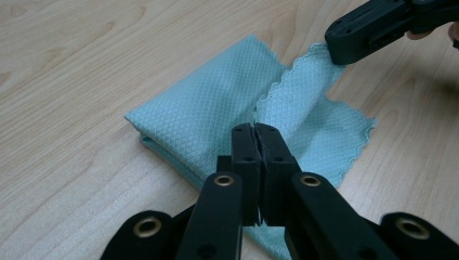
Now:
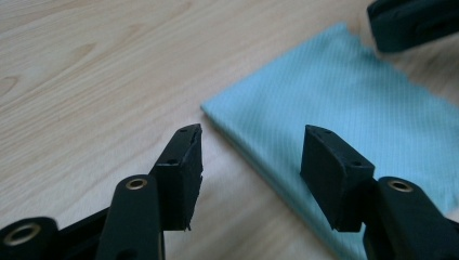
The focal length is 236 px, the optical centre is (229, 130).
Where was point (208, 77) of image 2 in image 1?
[135, 97]
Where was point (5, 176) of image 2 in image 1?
out of view
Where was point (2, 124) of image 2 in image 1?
out of view
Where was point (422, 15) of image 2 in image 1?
moved
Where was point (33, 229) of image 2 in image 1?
on the gripper
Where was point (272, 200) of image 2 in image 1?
hidden
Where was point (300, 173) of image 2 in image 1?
hidden
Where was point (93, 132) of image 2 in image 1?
[19, 166]
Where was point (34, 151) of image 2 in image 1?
out of view
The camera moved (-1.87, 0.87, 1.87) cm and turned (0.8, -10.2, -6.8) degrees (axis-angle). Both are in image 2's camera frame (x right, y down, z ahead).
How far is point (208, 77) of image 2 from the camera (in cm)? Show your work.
In image 1: (135, 97)
Lens distortion: small
Without the rotation = (135, 97) rotated by (-0.8, 10.2, 6.8) degrees = (185, 94)
Disparity in x = 185 - 208 = -23 px
Pixels from centre = 185 - 229 = -44 px
Depth = (focal length * move right - pixels from centre * move ahead) / disparity = (236 * (-1.87) - (-44) * 1.87) / (-23) = (-441.32 - (-82.28)) / (-23) = -359.04 / (-23) = 15.6 cm
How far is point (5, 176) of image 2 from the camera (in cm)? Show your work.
In image 1: out of view, so can't triangulate
Depth by eye ~ 11.8 cm
